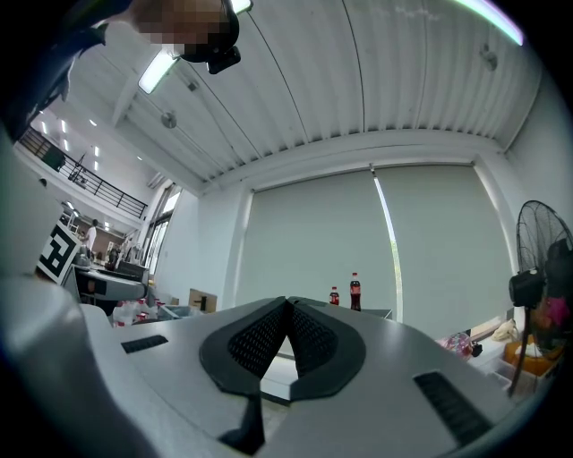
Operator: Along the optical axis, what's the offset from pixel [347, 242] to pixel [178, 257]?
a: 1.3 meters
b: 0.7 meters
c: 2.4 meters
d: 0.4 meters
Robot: b: 0.7 meters
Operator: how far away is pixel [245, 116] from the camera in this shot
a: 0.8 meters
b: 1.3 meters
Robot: b: 1.3 meters
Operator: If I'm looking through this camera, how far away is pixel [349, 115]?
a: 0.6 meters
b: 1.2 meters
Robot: b: 1.2 meters
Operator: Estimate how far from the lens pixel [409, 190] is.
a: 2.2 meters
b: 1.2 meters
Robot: b: 1.2 meters
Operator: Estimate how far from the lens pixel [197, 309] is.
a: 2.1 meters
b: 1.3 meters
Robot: b: 1.3 meters
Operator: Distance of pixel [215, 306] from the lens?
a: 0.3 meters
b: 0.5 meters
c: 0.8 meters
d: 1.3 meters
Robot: d: 1.3 meters
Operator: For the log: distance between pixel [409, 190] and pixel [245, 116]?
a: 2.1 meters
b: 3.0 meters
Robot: a: 2.1 meters
